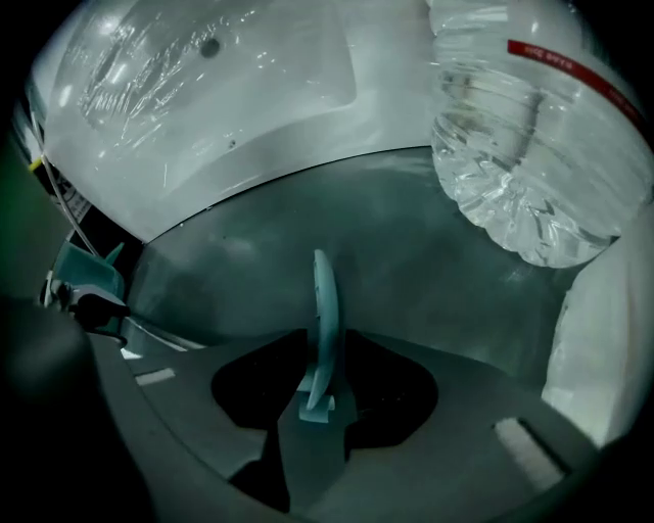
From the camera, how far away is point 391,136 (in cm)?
20.4

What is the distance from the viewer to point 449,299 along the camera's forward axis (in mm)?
104

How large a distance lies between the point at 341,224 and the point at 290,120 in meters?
0.180

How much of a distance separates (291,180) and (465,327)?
30.0 cm

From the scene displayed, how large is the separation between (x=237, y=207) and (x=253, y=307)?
0.204 meters

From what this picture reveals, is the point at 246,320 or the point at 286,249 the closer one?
the point at 246,320

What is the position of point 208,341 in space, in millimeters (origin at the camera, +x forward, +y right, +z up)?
(139, -137, -99)

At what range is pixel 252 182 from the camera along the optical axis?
0.878 ft

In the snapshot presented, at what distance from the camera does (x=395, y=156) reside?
21.5 centimetres

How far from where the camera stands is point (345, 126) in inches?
7.64

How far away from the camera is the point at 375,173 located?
0.205 metres

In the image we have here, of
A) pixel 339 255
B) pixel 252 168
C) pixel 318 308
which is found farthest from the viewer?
pixel 252 168

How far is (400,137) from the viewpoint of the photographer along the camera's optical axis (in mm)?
203

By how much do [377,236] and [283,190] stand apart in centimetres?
17.8

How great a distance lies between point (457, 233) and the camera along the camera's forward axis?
12.9cm

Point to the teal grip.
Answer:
(324, 307)

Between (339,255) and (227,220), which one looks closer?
(339,255)

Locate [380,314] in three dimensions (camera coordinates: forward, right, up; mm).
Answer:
(116, 43, -47)
